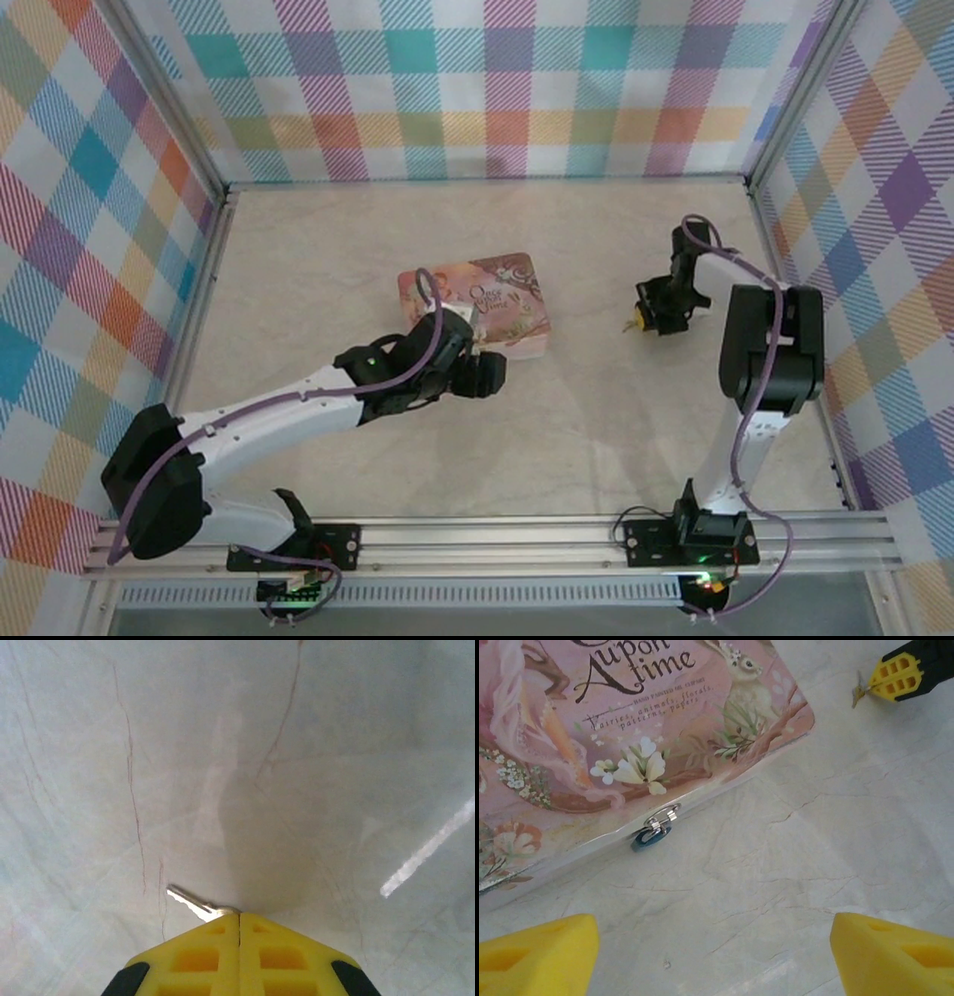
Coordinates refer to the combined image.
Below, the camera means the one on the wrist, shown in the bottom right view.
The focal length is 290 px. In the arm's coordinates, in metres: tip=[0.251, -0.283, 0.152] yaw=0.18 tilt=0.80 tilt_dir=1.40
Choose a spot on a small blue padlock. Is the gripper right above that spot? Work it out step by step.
Small blue padlock: at (651, 834)
Going straight down, the gripper lands at: (654, 914)
Offset right in the image ~ -0.012 m
Offset up in the image ~ 0.047 m
Image right, in the arm's axes = (cos(yaw), sin(yaw)) = (cos(0.18), sin(0.18)) = (0.984, 0.179)
Image up, in the arm's axes = (-sin(yaw), cos(yaw)) = (-0.179, 0.984)
Move = offset right * image right + offset up * image up = -0.012 * (0.984, 0.179) + 0.047 * (-0.179, 0.984) = (-0.020, 0.044) m
Goal = tip + move = (0.251, -0.283) + (-0.020, 0.044) = (0.231, -0.239) m
Distance to move = sqrt((-0.020)**2 + 0.044**2) = 0.048 m
Lined up (within 0.02 m)? 0.048 >= 0.02, so no
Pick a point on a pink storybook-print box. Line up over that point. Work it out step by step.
Pink storybook-print box: at (627, 729)
Going straight down, the gripper lands at: (654, 914)
Offset right in the image ~ -0.030 m
Offset up in the image ~ 0.095 m
Image right, in the arm's axes = (cos(yaw), sin(yaw)) = (cos(0.18), sin(0.18)) = (0.984, 0.179)
Image up, in the arm's axes = (-sin(yaw), cos(yaw)) = (-0.179, 0.984)
Move = offset right * image right + offset up * image up = -0.030 * (0.984, 0.179) + 0.095 * (-0.179, 0.984) = (-0.047, 0.088) m
Goal = tip + move = (0.251, -0.283) + (-0.047, 0.088) = (0.204, -0.195) m
Distance to move = sqrt((-0.047)**2 + 0.088**2) = 0.100 m
Lined up already (within 0.02 m)? 0.100 >= 0.02, so no
